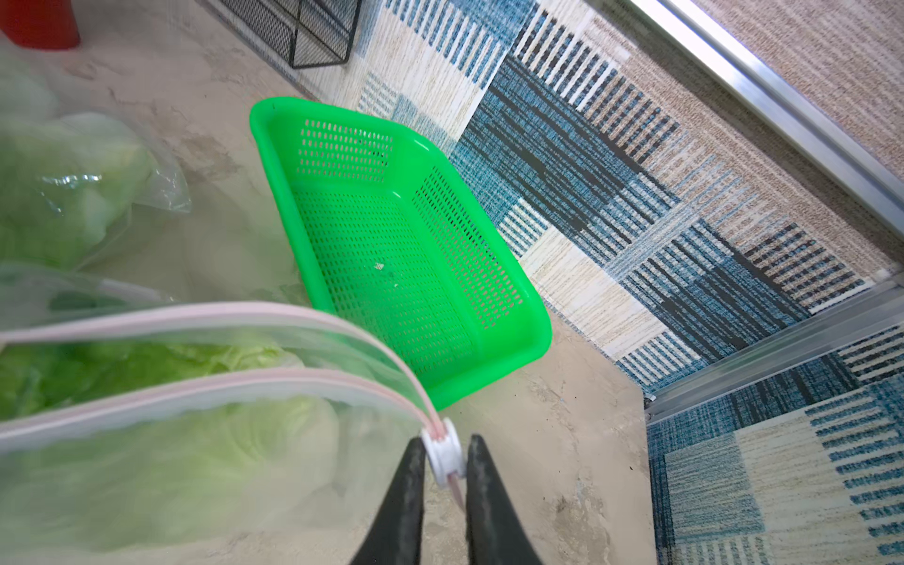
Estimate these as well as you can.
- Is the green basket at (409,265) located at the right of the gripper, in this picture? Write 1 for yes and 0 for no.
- 0
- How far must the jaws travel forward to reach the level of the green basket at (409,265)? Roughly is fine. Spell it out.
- Thirty-six centimetres.
